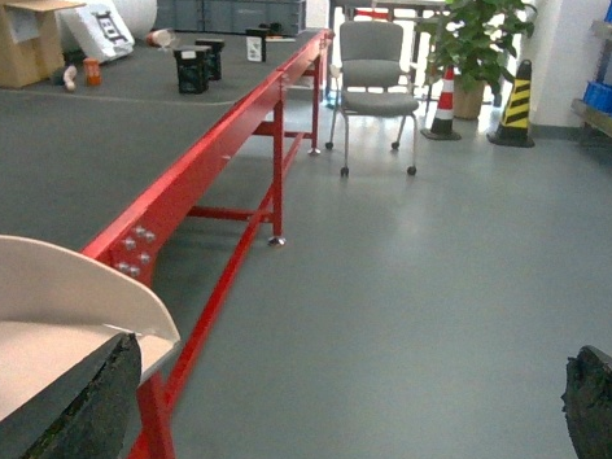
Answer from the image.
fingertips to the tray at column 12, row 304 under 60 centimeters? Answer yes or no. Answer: yes
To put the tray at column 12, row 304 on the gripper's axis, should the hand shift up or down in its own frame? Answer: down
